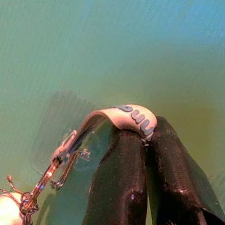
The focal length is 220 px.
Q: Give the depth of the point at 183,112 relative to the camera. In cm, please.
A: That's 9.9 cm.
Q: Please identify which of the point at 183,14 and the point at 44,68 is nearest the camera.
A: That's the point at 183,14.
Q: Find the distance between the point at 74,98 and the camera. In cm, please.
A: It's 11.3 cm away.
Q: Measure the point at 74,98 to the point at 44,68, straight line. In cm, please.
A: roughly 2.3 cm
